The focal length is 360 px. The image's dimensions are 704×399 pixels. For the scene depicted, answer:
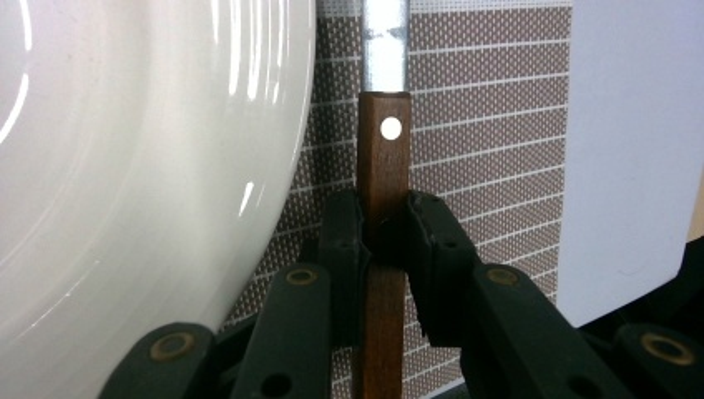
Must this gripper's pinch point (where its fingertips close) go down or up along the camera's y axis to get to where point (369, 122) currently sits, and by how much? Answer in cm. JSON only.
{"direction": "up", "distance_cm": 2.4}

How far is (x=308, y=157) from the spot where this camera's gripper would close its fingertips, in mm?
30

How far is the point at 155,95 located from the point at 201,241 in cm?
3.1

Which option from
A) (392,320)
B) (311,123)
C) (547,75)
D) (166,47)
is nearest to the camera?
(166,47)

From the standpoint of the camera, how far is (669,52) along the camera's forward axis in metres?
0.170

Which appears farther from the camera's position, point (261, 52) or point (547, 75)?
point (547, 75)

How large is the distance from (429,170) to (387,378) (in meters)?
0.071

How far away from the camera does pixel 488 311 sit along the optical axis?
60 mm

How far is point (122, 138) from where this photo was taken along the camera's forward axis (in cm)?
7.4

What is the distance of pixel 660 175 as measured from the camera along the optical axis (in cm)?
18.7

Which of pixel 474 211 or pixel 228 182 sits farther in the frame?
pixel 474 211

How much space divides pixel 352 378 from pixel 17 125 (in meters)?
0.099

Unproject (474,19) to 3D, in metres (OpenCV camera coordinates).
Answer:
(0.043, -0.063, 0.126)

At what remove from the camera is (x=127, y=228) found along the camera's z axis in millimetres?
73

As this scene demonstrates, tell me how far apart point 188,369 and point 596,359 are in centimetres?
5.6

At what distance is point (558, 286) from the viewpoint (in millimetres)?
175

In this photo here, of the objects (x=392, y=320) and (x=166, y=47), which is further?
(x=392, y=320)

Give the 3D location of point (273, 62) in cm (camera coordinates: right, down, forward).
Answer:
(-1.6, -2.7, 7.2)

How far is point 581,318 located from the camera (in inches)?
7.47

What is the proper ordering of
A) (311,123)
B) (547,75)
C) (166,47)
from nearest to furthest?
(166,47) < (311,123) < (547,75)

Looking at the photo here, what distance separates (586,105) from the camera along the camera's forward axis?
0.512 feet

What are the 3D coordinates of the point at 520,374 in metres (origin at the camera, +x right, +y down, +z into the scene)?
(0.023, 0.024, 0.049)

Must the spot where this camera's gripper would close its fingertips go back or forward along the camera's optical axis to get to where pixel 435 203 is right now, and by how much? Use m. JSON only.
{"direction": "back", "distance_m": 0.024}

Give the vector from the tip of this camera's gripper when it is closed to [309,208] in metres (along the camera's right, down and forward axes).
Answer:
(-0.022, -0.003, 0.006)

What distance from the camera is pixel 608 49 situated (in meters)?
0.154

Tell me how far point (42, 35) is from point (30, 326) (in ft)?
0.192

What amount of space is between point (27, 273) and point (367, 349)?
76 millimetres
